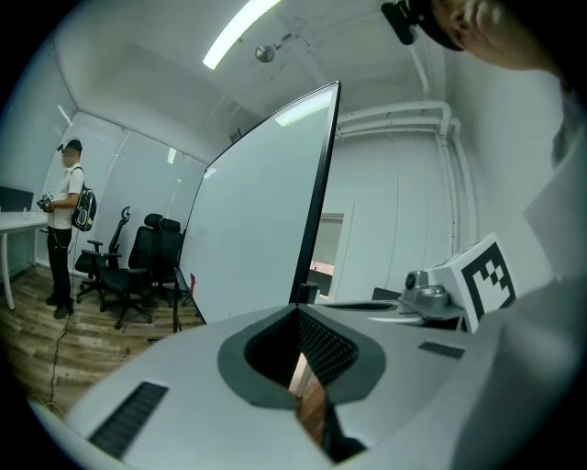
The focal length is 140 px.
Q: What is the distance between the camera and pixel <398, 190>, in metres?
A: Approx. 1.20 metres
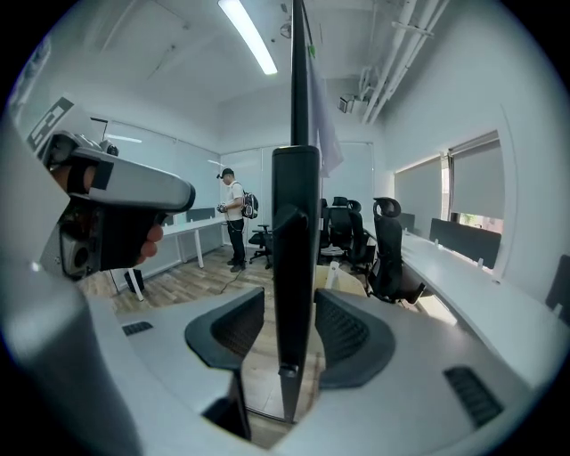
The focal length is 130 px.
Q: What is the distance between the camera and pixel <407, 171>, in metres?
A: Approx. 1.58 metres
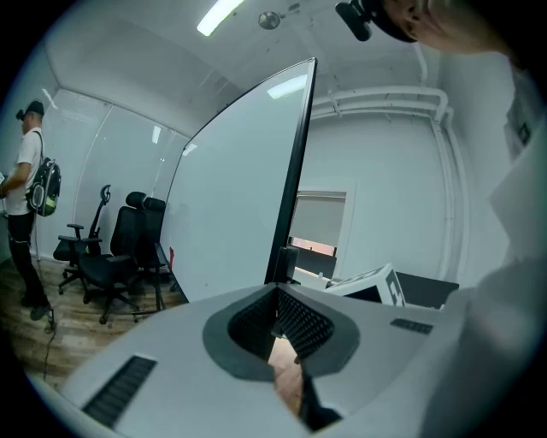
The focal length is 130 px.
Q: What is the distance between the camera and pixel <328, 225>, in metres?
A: Approx. 1.46 metres
